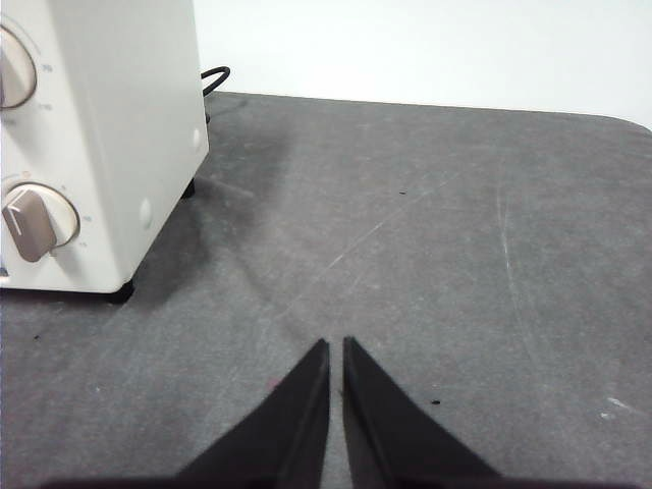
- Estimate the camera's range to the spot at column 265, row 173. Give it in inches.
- 18.4 in
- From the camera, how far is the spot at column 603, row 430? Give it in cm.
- 24.2 cm
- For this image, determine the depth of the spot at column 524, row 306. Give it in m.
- 0.321 m
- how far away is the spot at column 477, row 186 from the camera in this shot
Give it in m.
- 0.472 m
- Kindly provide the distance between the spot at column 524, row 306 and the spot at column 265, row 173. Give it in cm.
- 27.5 cm
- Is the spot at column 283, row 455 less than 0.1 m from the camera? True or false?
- True
